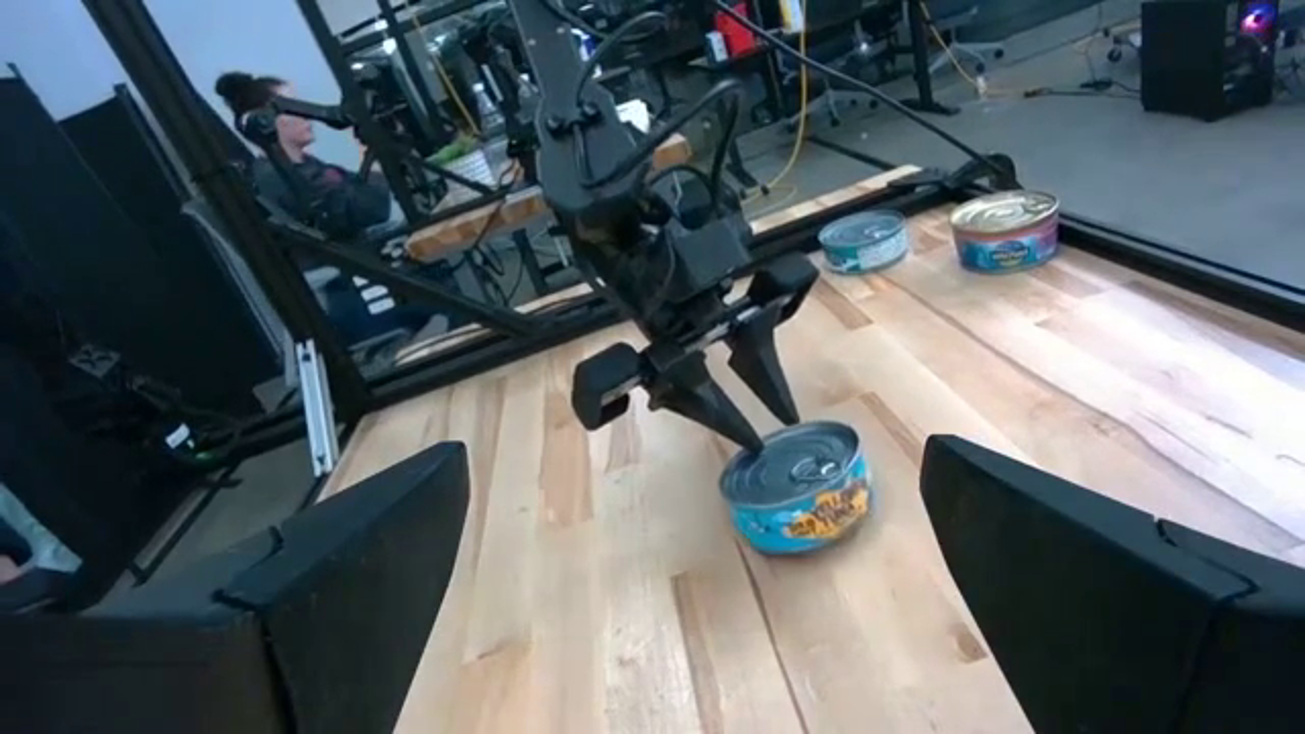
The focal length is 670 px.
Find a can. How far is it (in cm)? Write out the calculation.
Position in the image: (796, 488)
Edge pixels: (731, 513), (868, 464)
Span in the image = √((868 - 731)² + (513 - 464)²) = 145 px
Actual span ≈ 8.0 cm
Depth = focal length · actual span / span in the image = 670 · 8.0 / 145 = 37.0 cm
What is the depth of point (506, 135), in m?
1.949
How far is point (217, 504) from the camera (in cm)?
285.3
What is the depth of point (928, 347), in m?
0.515
